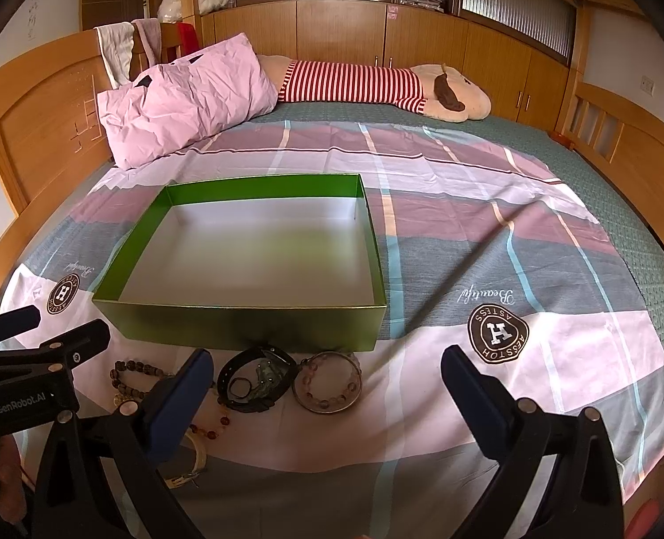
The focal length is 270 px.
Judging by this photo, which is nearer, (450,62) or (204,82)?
(204,82)

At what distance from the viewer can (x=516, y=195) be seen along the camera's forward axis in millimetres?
471

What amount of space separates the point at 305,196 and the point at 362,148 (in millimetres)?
296

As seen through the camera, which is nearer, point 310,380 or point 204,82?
point 310,380

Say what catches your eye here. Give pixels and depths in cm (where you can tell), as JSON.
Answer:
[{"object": "metal bangle", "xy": [328, 382]}, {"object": "black wristwatch", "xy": [256, 382], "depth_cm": 22.6}]

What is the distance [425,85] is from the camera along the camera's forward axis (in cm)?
79.9

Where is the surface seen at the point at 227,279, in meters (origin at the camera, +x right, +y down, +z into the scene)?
(-0.123, 0.012, 0.304)

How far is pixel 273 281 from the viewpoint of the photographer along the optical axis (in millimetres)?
305

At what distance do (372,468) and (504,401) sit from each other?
0.520 feet

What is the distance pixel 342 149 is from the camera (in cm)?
55.9

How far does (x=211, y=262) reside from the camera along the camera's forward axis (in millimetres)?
321

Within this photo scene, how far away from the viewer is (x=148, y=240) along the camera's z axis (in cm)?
29.2

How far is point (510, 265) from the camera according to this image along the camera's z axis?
330mm

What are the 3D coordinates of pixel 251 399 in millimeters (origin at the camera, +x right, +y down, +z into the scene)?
(-69, 112, 210)

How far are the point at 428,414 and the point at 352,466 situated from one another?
0.080 meters

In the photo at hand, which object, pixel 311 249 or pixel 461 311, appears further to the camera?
pixel 311 249

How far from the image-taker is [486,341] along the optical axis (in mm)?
254

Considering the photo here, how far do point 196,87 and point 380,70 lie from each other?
0.674 m
